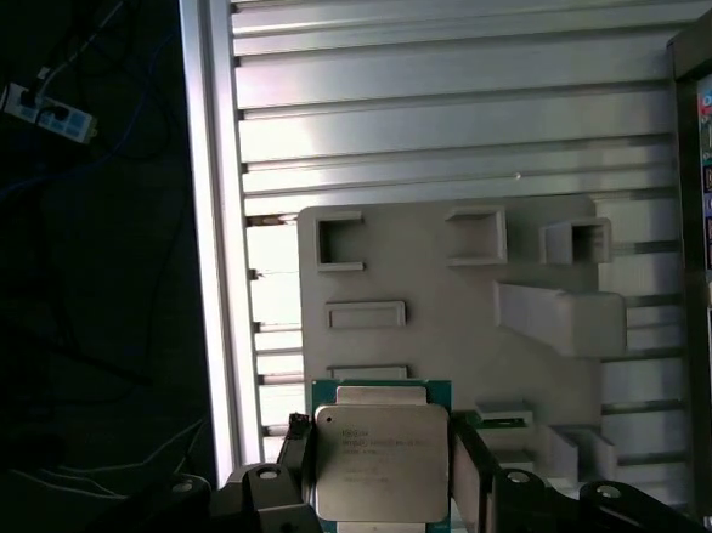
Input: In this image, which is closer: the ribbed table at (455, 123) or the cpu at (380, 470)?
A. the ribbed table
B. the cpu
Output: B
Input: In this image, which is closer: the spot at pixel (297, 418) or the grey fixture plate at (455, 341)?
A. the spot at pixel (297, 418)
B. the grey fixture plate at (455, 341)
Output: A
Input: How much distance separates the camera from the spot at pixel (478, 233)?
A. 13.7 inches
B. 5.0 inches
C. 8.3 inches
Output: A
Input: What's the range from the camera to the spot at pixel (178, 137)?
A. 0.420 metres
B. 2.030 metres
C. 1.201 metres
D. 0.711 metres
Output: C
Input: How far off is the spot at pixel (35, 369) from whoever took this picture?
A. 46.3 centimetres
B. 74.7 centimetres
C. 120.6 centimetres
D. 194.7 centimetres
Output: C
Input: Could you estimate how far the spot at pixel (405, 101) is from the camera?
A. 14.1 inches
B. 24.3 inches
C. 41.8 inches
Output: A
